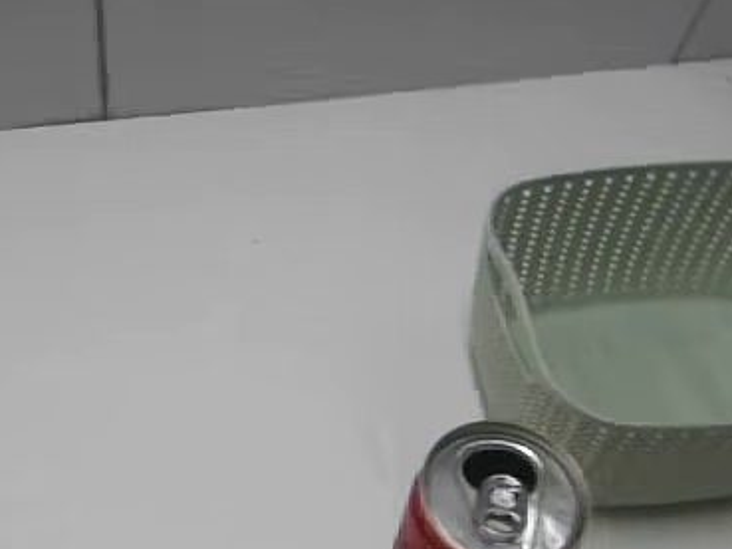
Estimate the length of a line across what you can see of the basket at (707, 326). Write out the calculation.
Actual size: about 16.3 cm
Edges: (704, 164), (731, 494)
Apparent size = sqrt((731 - 704)^2 + (494 - 164)^2) = 331 px
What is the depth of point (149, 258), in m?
0.530
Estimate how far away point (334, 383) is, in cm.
49.3
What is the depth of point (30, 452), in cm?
45.1
